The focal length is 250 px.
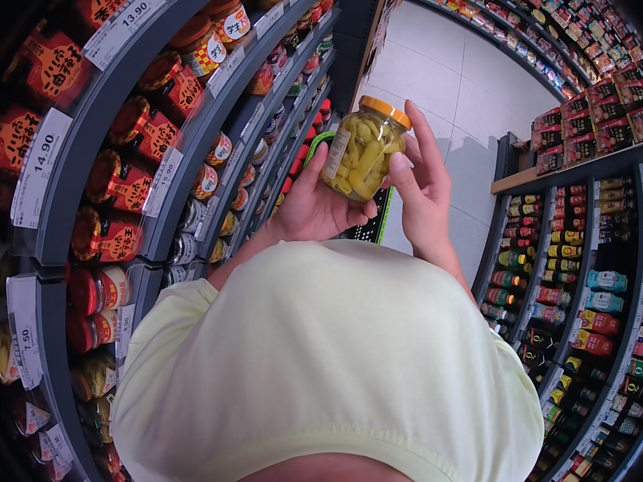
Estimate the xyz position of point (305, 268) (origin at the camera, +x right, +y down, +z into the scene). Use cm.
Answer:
(-1.3, 2.2, 20.1)

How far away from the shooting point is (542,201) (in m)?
1.040

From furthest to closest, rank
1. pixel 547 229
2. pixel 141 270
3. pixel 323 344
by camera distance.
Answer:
pixel 547 229
pixel 141 270
pixel 323 344

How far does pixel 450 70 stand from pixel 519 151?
95.7cm

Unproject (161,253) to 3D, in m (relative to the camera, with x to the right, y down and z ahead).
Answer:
(-0.243, 0.017, 0.317)

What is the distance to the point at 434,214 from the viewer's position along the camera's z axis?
20.8 cm

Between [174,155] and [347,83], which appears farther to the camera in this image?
[347,83]

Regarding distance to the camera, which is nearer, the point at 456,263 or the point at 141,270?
the point at 456,263

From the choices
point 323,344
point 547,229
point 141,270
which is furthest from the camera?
point 547,229

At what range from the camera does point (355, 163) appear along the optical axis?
206mm

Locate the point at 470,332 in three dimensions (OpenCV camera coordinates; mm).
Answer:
(126, 78, 172)

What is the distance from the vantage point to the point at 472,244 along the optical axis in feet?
4.875

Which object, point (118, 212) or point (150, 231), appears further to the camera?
point (150, 231)

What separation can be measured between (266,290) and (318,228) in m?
0.119

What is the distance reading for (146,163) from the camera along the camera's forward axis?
25.2 cm

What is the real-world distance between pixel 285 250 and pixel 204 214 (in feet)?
1.093

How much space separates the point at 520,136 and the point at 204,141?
2601mm

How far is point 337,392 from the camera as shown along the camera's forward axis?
135mm

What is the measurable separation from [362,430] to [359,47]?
1.155 metres

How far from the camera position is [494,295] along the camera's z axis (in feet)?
3.956

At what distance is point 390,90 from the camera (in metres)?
1.469

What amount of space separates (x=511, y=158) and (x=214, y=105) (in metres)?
1.963

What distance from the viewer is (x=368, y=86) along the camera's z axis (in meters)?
1.465
